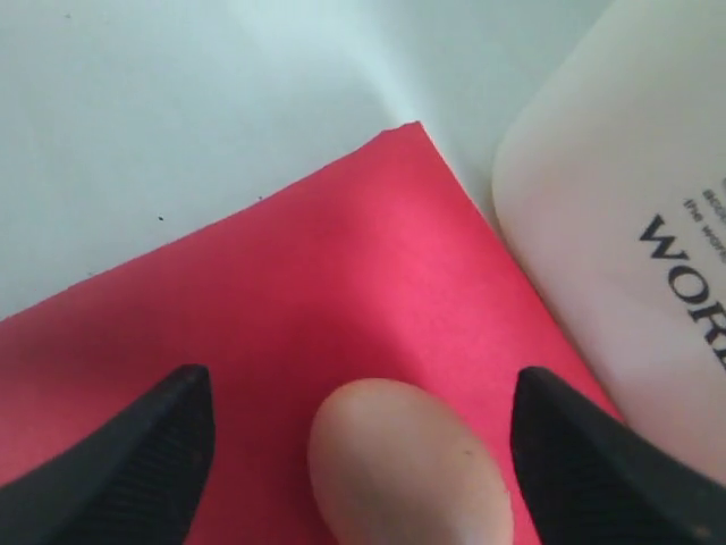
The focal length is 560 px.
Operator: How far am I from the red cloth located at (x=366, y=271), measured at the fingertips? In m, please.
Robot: Roughly 0.053 metres.
